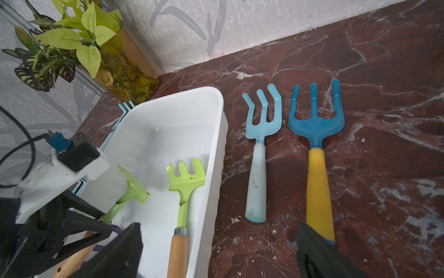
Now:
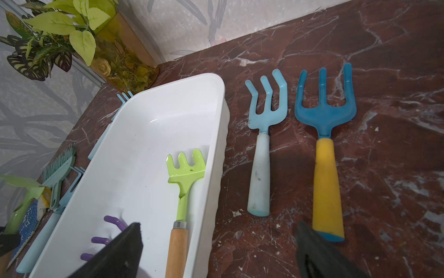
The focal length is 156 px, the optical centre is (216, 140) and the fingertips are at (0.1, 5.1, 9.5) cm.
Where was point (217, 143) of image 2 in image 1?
[217, 153]
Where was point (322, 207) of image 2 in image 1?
[315, 213]
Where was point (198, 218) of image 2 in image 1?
[199, 225]
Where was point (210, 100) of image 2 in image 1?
[210, 112]
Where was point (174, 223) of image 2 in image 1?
[175, 230]
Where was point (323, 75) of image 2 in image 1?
[314, 89]
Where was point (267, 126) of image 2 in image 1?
[263, 136]
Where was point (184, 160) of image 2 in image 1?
[184, 169]
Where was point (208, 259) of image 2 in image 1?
[207, 265]
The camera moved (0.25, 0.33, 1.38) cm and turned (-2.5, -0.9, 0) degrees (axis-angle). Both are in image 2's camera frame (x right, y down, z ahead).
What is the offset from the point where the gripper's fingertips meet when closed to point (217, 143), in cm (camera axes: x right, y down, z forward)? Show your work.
Same point in image 1: (217, 153)
Lens distortion: small
Corrected for the turn = (217, 153) rotated by (2.5, 0.9, 0) degrees = (219, 146)
Parallax in y = 146 − 143 = 3 px, too small to triangulate
Depth ≈ 20.1 cm
Right of the camera = (x − centre x) × depth / focal length = (217 − 216) × 20.1 / 156 = 0.1 cm
Down from the camera = (y − centre y) × depth / focal length = (143 − 140) × 20.1 / 156 = 0.4 cm
Offset = (right, down, depth) − fingertips = (0.1, 0.4, 20.1) − (0.1, 5.1, 9.5) = (0.0, -4.7, 10.6) cm
Between the fingers? no
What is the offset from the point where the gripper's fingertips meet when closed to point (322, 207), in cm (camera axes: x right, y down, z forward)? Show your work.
Same point in image 1: (315, 213)
Lens distortion: small
Corrected for the turn = (315, 213) rotated by (2.5, 0.9, 0) degrees = (317, 206)
Parallax in x = 317 − 322 = -5 px, too small to triangulate
Depth ≈ 15.8 cm
Right of the camera ≈ 10.8 cm
Down from the camera ≈ 6.4 cm
Offset = (right, down, depth) − fingertips = (10.8, 6.4, 15.8) − (0.1, 5.1, 9.5) = (10.7, 1.3, 6.3) cm
Between the fingers? no
